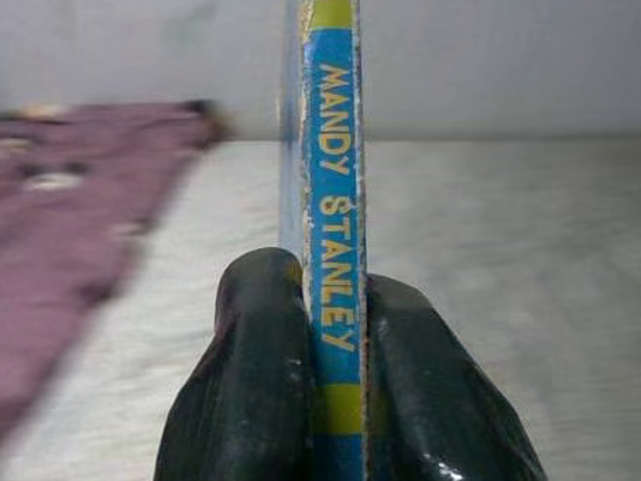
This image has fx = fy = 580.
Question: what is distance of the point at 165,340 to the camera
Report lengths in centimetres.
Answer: ~69.7 centimetres

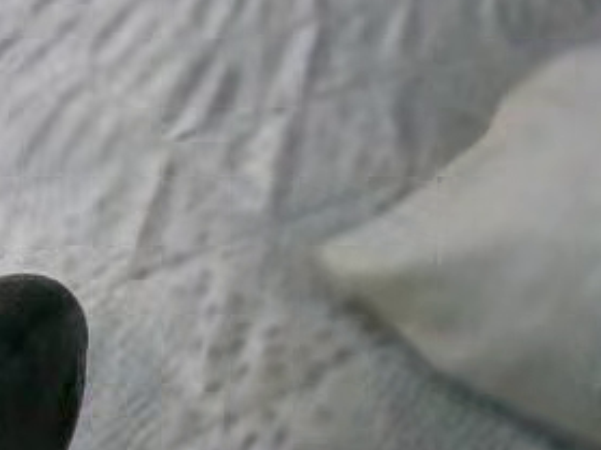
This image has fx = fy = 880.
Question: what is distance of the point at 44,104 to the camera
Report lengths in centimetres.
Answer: ~55.4 centimetres

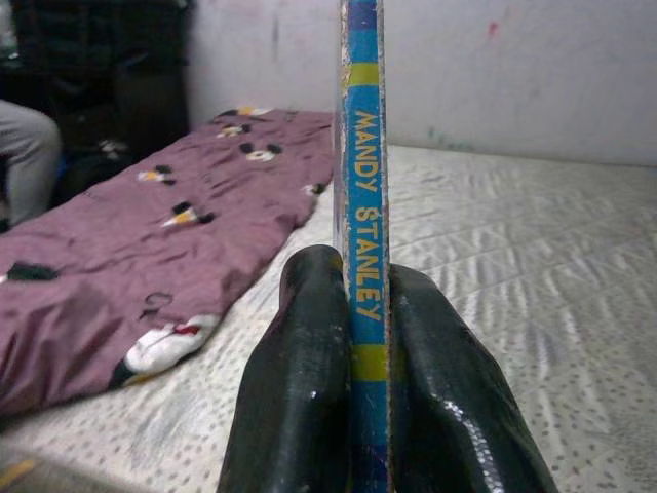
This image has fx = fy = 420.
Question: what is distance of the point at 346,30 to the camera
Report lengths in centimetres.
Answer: ~8.1 centimetres

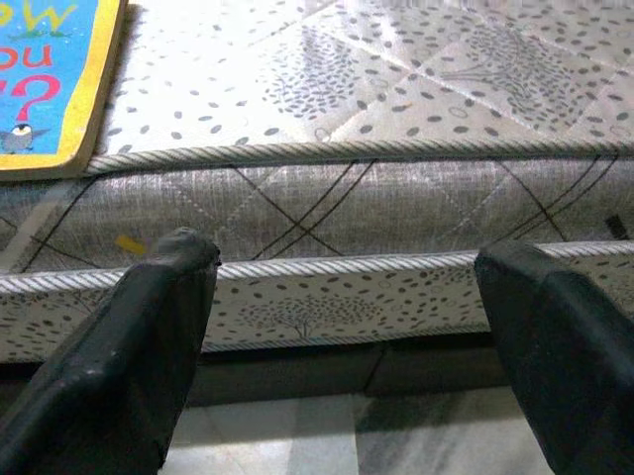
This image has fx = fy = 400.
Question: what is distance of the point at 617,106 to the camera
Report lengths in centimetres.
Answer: ~25.1 centimetres

